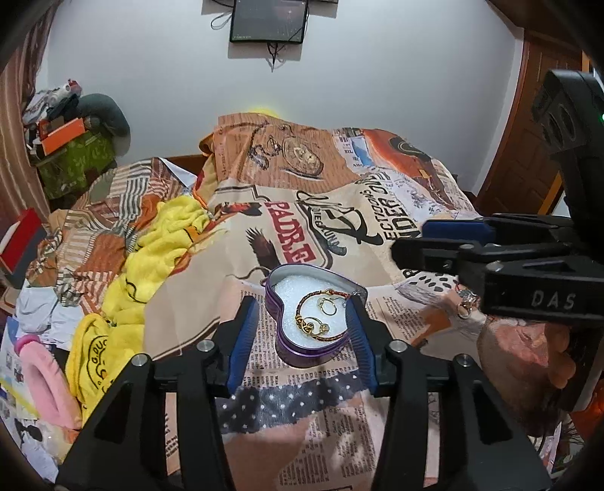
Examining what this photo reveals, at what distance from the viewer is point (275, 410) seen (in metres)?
0.15

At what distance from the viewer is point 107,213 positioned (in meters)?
0.60

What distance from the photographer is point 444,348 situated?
0.17 meters

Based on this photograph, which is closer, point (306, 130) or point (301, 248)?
point (301, 248)

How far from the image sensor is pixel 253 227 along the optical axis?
0.30m

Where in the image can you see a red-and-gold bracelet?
[321,315]

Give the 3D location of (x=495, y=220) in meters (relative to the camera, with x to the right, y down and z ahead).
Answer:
(0.129, -0.015, 0.115)

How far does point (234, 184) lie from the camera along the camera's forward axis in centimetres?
47.2

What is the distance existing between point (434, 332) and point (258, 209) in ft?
0.89

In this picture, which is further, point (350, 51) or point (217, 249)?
point (350, 51)

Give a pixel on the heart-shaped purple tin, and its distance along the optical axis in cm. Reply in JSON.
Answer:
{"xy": [302, 342], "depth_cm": 18.5}

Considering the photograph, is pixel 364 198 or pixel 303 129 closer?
pixel 364 198

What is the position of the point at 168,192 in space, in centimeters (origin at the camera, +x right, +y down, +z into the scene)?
(-50.1, -19.0, 74.4)

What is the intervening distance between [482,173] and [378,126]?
1.30 meters

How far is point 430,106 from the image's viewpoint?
4.242 ft

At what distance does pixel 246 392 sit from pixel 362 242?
23.6cm

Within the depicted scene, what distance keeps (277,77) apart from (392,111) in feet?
2.60

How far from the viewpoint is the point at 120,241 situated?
0.51m

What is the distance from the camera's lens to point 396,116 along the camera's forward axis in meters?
1.35
